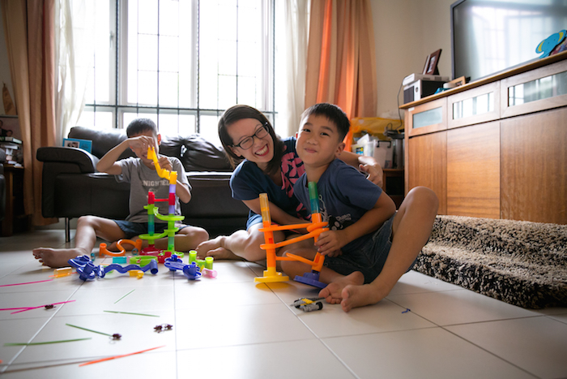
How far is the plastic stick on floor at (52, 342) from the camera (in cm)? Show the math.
Edges: (4, 345), (88, 339)
Actual size ~ 15.8 cm
Size in the image = sqrt((88 - 4)**2 + (345 - 339)**2) = 84 px
Focal length ~ 350 px
Distance = focal length * actual size / size in the image = 350 * 15.8 / 84 = 65.8 cm
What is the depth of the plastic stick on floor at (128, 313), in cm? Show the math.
Edges: (103, 310), (159, 316)
Actual size ~ 13.1 cm
Size in the image = sqrt((159 - 103)**2 + (316 - 310)**2) = 56 px
Distance = focal length * actual size / size in the image = 350 * 13.1 / 56 = 81.9 cm
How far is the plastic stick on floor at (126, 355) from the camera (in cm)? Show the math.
Edges: (78, 365), (162, 346)
Actual size ~ 14.7 cm
Size in the image = sqrt((162 - 78)**2 + (365 - 346)**2) = 86 px
Distance = focal length * actual size / size in the image = 350 * 14.7 / 86 = 59.8 cm
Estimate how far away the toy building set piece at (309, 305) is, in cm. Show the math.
Edges: (291, 304), (322, 304)
Actual size ~ 7.6 cm
Size in the image = 322 - 291 = 31 px
Distance = focal length * actual size / size in the image = 350 * 7.6 / 31 = 85.8 cm
